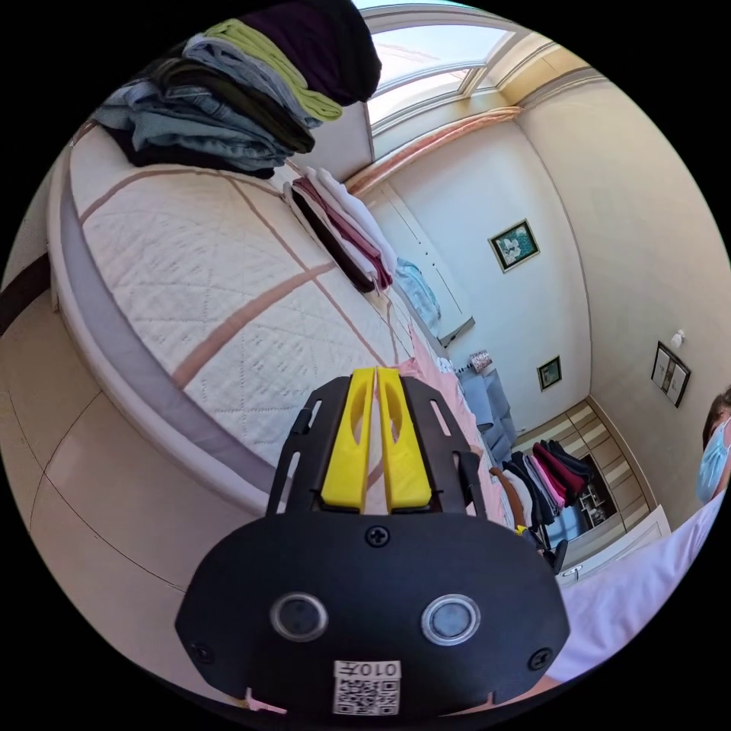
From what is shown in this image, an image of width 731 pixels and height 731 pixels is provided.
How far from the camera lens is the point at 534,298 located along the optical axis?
105.60 inches

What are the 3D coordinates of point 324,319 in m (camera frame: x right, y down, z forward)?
(-0.057, -0.072, 0.277)

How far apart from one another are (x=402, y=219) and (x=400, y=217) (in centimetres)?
3.6

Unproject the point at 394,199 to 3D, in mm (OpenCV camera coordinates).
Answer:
(328, -2188, 2160)

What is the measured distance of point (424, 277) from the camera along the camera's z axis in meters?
2.647

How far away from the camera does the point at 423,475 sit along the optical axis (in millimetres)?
69

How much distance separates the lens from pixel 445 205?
84.77 inches

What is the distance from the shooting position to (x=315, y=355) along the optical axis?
0.745 ft

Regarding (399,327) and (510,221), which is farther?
(510,221)

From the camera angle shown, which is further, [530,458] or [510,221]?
[510,221]

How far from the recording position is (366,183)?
1.782 metres

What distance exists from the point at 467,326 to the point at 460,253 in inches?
43.05

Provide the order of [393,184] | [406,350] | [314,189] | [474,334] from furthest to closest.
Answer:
[474,334]
[393,184]
[406,350]
[314,189]

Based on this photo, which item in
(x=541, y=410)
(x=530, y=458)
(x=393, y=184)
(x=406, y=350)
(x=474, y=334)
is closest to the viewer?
(x=406, y=350)

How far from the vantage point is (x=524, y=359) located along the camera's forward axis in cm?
328.1

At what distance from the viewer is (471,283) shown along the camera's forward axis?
269.8 cm

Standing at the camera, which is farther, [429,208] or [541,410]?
[541,410]

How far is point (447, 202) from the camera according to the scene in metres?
2.126

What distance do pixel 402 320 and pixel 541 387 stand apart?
4.445m

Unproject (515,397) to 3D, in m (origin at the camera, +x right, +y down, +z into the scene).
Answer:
(3.001, 0.499, 3.756)

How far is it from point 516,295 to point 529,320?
21.14 inches

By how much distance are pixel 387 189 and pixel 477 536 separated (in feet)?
10.217

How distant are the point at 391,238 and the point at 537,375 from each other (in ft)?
11.932
